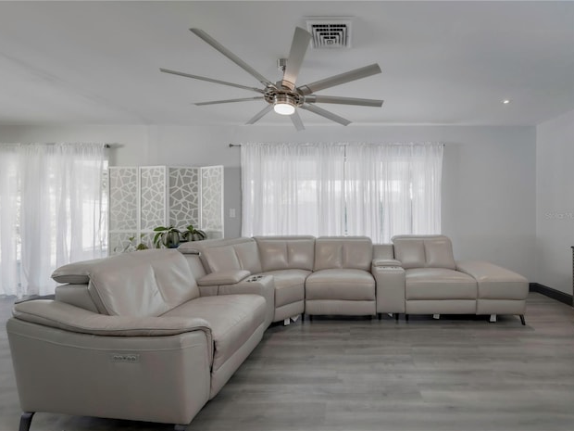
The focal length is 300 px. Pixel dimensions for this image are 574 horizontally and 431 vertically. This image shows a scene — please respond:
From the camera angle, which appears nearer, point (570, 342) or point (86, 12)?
point (86, 12)

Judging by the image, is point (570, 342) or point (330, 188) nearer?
point (570, 342)

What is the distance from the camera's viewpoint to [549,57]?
8.27ft

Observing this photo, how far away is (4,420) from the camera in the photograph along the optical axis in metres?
1.81

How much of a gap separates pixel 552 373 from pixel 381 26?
2.82m

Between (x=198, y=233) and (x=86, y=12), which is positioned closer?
(x=86, y=12)

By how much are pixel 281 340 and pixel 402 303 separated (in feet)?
4.65

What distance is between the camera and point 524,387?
2112mm

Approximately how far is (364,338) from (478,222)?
9.55 feet

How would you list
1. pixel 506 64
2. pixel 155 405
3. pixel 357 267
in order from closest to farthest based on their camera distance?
pixel 155 405, pixel 506 64, pixel 357 267

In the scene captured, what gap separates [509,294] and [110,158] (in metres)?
5.51

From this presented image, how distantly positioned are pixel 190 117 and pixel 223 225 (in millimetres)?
1603

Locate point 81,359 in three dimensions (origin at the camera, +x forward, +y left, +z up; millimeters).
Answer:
(1579, 1078, -751)

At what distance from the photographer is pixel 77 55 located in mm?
2520

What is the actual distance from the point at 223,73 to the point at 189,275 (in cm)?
191

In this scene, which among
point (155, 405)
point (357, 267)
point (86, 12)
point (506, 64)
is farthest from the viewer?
point (357, 267)

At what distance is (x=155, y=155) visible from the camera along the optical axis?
466 cm

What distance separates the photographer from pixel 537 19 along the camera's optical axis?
201 centimetres

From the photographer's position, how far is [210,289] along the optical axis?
2.90 meters

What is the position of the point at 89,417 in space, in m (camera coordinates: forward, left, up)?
(1.85, 1.21, -1.24)

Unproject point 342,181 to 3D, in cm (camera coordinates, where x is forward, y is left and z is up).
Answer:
(457, -82, 51)

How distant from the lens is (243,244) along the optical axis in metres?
3.86

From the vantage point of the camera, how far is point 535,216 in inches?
180
